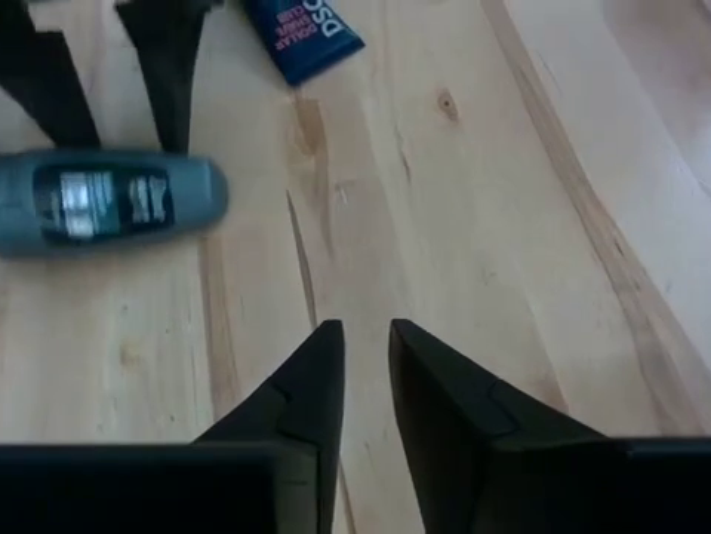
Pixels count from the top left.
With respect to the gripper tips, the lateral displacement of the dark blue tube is twenty-one millimetres to the left.
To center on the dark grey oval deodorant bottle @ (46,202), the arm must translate left.
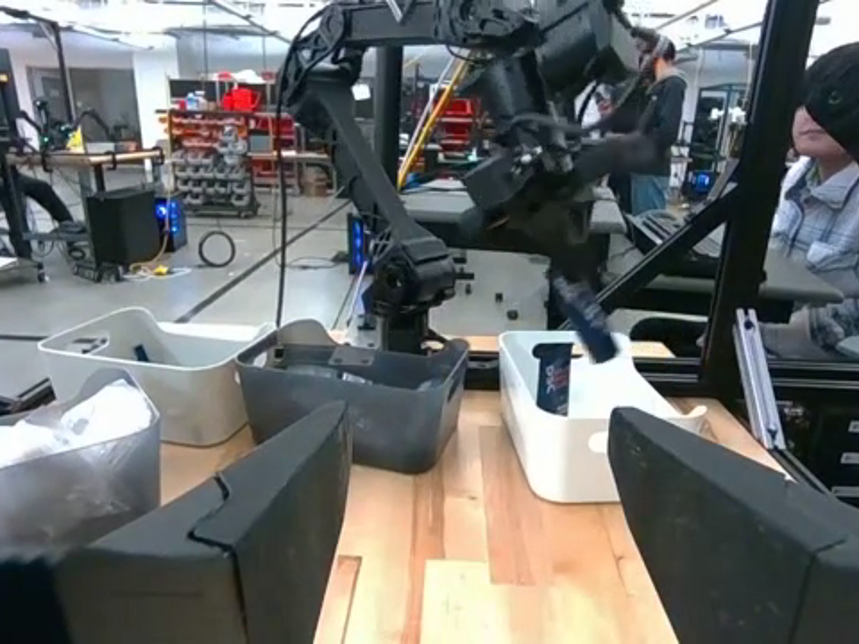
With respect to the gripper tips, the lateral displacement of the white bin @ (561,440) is eighty-eight millimetres to the right.
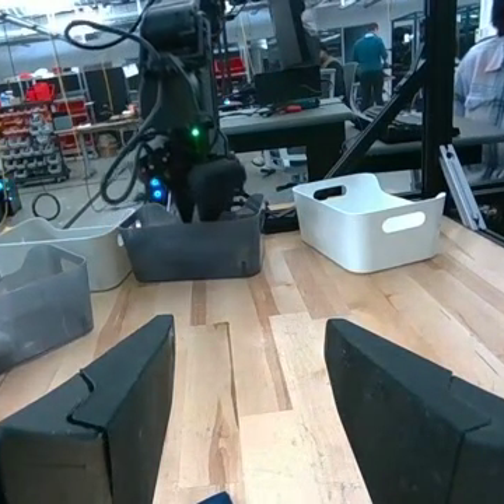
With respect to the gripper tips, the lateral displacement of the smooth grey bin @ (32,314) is one hundred sixty-eight millimetres to the left.
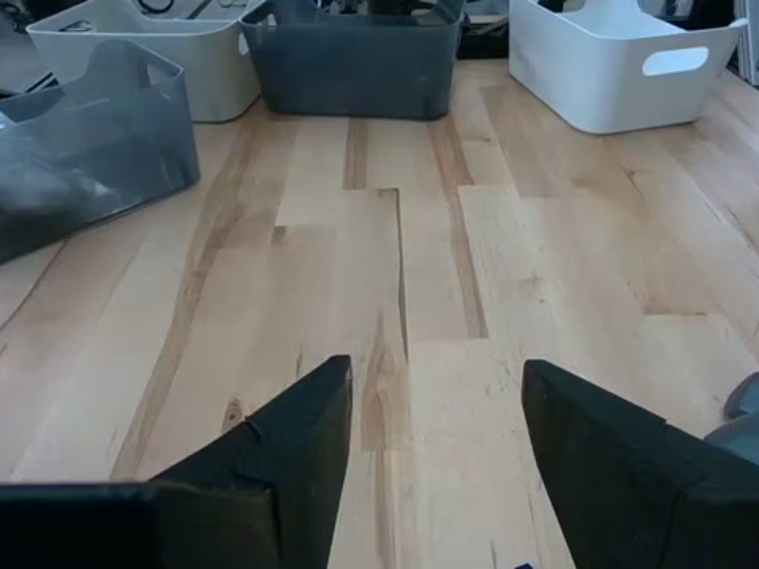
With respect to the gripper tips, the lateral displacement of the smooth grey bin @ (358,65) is forty millimetres to the left.
